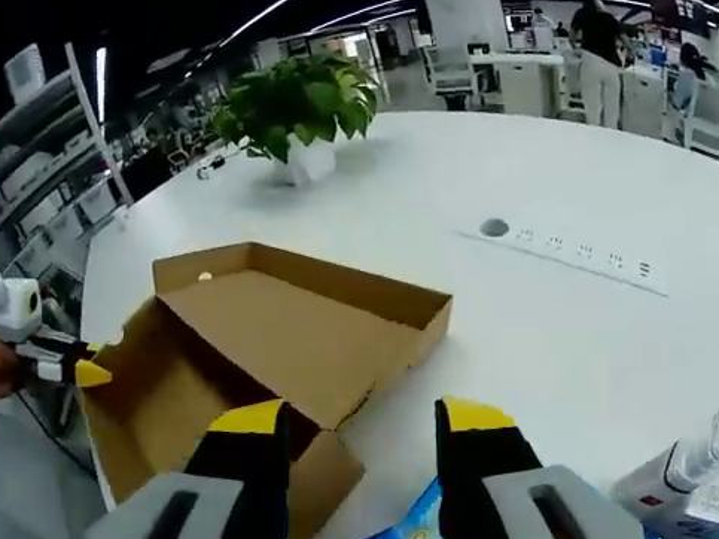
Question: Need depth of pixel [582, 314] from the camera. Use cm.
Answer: 24.7

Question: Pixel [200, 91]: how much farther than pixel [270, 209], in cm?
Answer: 405.7

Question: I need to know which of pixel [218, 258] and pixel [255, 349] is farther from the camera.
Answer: pixel [218, 258]

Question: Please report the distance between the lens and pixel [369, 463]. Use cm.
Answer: 20.9

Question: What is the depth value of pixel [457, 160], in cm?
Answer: 57.9

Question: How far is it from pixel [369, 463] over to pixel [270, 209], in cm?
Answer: 54.3

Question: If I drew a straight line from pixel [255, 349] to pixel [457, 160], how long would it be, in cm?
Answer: 52.9

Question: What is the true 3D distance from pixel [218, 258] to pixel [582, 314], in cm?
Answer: 42.2

